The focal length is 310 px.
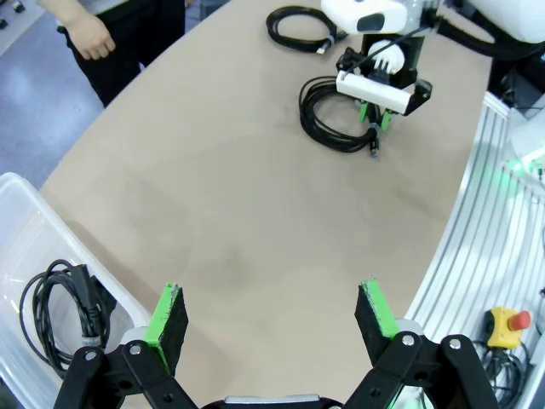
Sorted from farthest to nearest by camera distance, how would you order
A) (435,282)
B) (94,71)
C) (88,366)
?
(94,71)
(435,282)
(88,366)

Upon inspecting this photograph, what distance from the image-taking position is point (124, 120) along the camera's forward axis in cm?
47.9

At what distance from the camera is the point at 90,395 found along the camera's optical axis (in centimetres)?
7.1

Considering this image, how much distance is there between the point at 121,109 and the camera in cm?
48.8

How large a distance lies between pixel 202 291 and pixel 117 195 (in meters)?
0.200

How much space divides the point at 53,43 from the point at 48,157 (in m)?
1.158

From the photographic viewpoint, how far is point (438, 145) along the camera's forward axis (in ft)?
1.567

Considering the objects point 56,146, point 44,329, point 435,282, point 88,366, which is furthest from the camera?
point 56,146

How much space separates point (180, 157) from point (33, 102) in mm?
1975

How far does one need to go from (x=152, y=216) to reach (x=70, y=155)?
212 mm

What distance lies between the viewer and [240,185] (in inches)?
17.45

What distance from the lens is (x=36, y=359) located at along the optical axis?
32.3cm

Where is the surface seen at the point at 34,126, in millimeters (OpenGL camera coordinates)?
(-1524, 532, -1511)

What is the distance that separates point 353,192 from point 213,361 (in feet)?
1.005

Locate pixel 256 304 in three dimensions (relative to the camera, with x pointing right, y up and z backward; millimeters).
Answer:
(-20, -124, -389)

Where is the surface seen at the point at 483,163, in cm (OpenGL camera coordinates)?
(52.3, 11.5, -63.6)

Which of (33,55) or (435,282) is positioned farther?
(33,55)

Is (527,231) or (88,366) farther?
(527,231)

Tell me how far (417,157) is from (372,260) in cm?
19.5

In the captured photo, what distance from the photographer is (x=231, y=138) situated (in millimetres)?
469

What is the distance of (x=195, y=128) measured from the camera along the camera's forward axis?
1.556ft

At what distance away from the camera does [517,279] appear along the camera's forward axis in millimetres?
545
